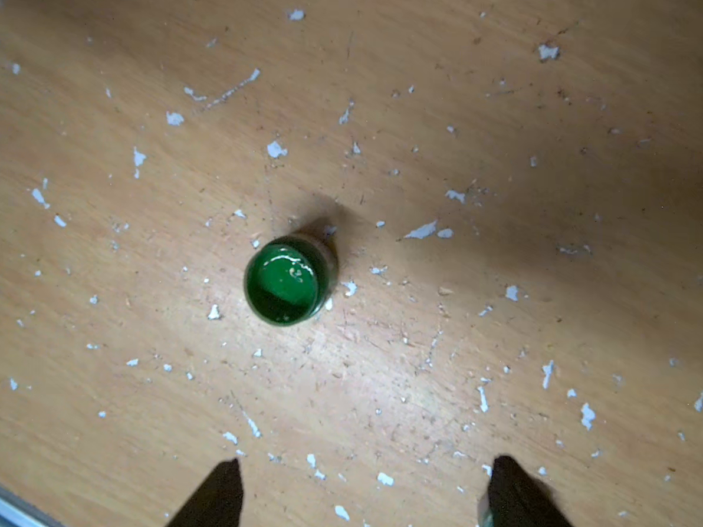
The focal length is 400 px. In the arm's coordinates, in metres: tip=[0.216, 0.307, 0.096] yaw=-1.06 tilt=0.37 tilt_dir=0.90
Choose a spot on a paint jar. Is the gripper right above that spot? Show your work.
Paint jar: pixel (291, 271)
Where the gripper would land: (385, 347)
Offset right in the picture: about -0.035 m
Offset up in the picture: about 0.038 m
Picture right, in the arm's axes = (cos(yaw), sin(yaw)) = (cos(-1.06), sin(-1.06)) = (0.489, -0.872)
Picture up, in the arm's axes = (-sin(yaw), cos(yaw)) = (0.872, 0.489)
Move = offset right * picture right + offset up * picture up = -0.035 * (0.489, -0.872) + 0.038 * (0.872, 0.489) = (0.016, 0.049) m
New position = tip + move = (0.216, 0.307) + (0.016, 0.049) = (0.232, 0.356) m
Length of the move = sqrt(0.016^2 + 0.049^2) = 0.052 m
Lined up (within 0.02 m)? 0.052 >= 0.02, so no
